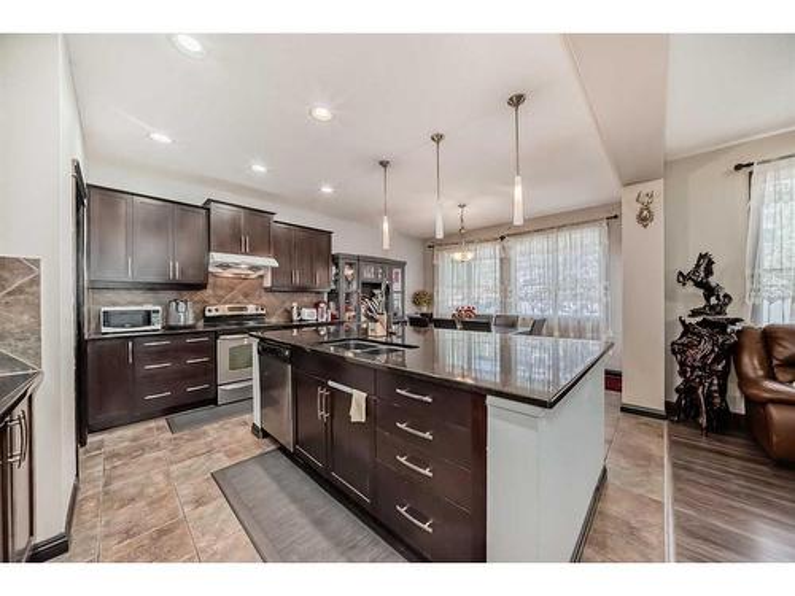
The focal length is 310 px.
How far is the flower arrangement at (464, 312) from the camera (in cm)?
427.7
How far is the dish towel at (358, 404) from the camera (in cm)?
158.8
